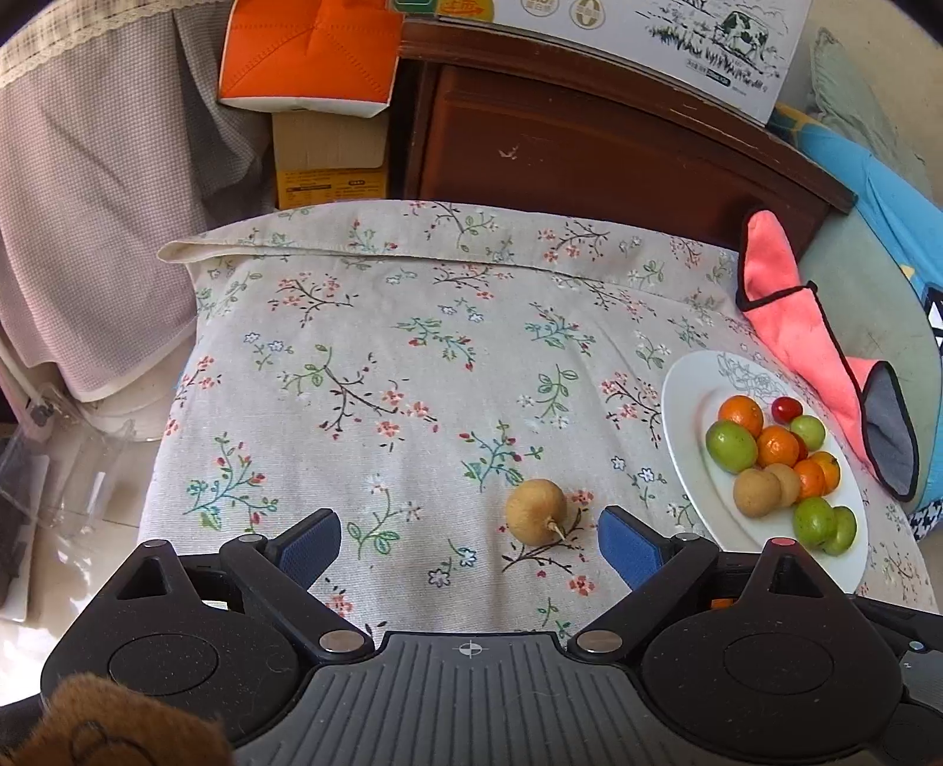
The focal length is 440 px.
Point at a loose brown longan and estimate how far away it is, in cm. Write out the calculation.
Location: (535, 511)
Opposite edges: (513, 535), (563, 492)
Apparent span = sqrt((563 - 513)^2 + (535 - 492)^2) = 66 px
Actual span: about 2.9 cm
Distance from the camera = focal length * actual span / apparent span = 440 * 2.9 / 66 = 19.3 cm
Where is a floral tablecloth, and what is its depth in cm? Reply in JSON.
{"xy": [383, 383], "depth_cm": 24.2}
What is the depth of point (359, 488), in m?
0.20
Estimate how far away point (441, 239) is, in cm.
32.1
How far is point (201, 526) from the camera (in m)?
0.17
